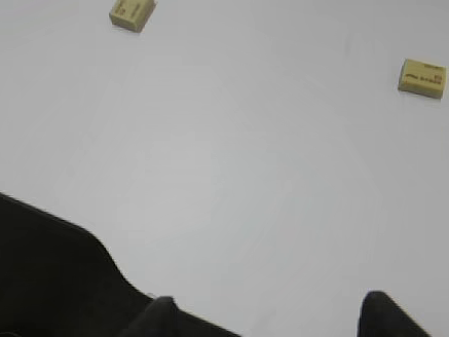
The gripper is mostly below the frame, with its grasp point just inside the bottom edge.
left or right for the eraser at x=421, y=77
right
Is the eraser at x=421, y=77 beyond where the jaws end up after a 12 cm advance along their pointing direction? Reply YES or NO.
YES
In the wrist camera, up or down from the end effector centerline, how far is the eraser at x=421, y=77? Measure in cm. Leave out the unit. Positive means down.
-1.9
